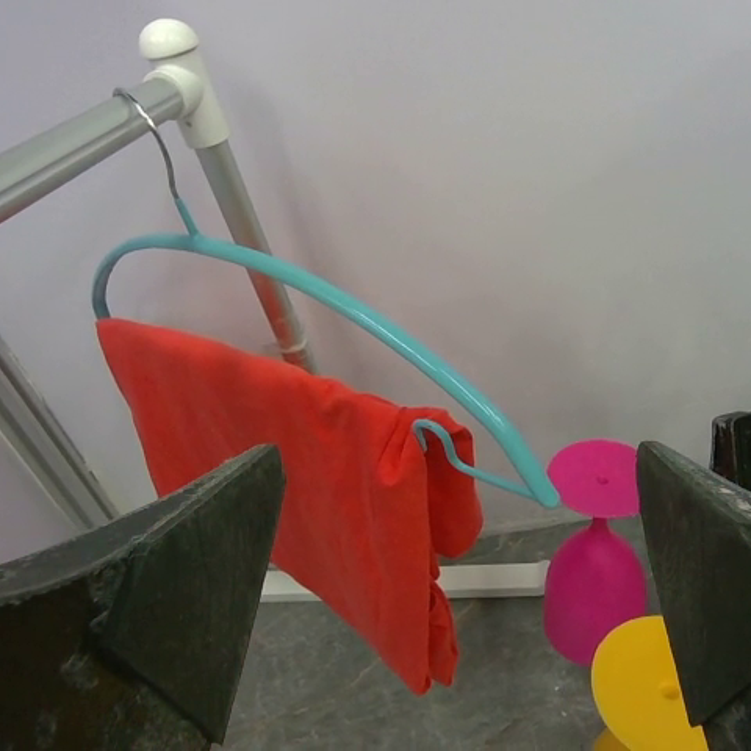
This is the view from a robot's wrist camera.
<question>Relative to my fingertips, how far to the side is the red cloth at column 309, row 470?</question>
<answer>0.092 metres left</answer>
<question>Quick check: fingertips to the red cloth at column 309, row 470, along the approach axis, how far?</question>
<answer>0.112 metres</answer>
